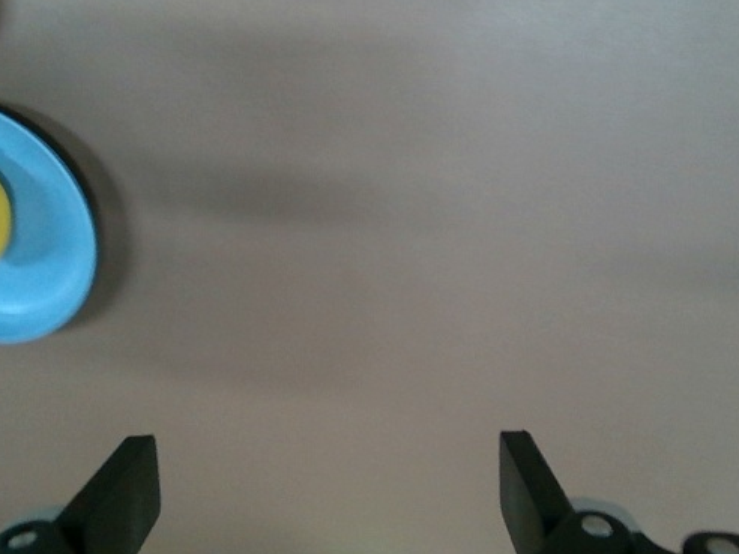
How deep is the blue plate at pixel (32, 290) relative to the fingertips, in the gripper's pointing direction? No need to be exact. approximately 31 cm
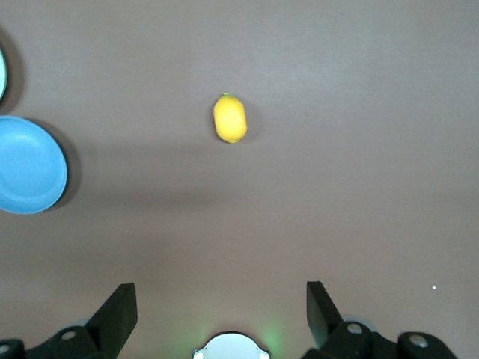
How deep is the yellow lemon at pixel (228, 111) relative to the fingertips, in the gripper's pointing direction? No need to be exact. approximately 36 cm
